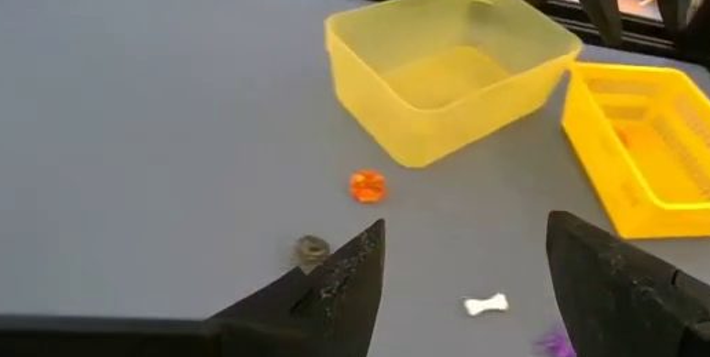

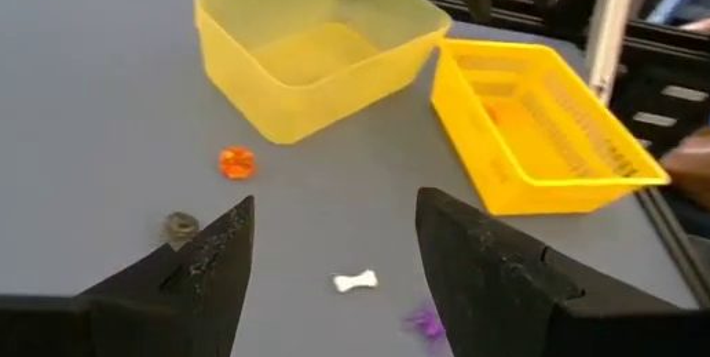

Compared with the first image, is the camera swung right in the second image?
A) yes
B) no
A) yes
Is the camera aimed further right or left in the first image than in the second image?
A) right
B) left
B) left
